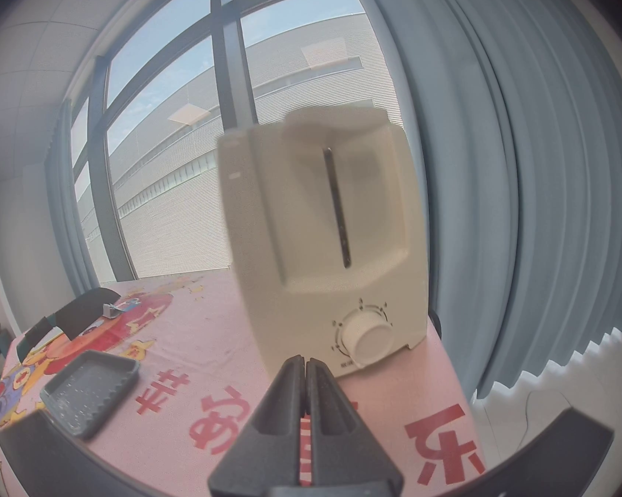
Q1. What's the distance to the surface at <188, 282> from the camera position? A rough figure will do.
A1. about 16 inches

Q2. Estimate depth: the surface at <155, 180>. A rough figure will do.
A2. about 30 inches

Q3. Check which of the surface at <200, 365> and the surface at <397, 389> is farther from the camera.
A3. the surface at <200, 365>

